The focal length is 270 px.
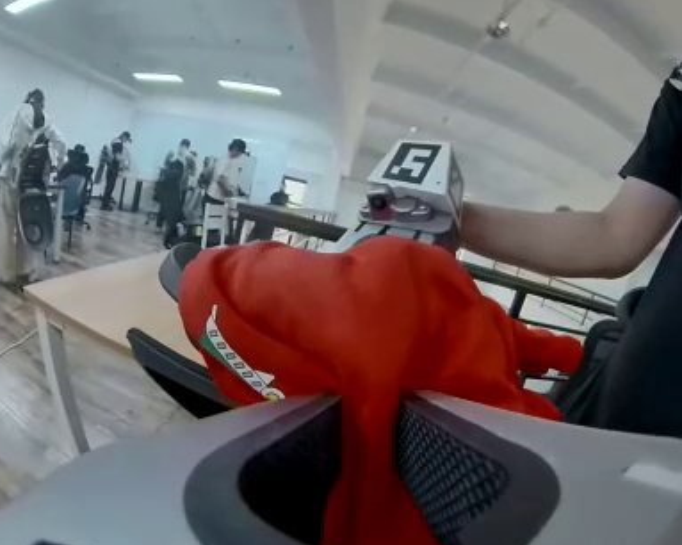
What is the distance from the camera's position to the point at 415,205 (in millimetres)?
243

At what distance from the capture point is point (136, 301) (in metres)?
0.65

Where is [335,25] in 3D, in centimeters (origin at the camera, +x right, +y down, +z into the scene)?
(-6.6, -145.1, 123.6)

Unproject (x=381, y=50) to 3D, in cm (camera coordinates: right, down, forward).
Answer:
(53.2, -322.5, 316.6)

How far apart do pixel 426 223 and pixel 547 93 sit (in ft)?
14.50

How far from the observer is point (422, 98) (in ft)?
13.04

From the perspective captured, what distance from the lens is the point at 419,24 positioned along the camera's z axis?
2.47m

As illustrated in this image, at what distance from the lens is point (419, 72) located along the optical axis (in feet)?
11.07

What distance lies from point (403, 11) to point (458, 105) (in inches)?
76.89

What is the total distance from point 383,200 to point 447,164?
2.76 inches

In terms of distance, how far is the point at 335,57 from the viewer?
1601 mm

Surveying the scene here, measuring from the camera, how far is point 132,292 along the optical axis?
68.4 cm

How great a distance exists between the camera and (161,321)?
619mm

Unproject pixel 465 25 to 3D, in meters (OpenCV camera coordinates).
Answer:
(1.404, -2.908, 2.233)

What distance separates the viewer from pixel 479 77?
2.96 meters
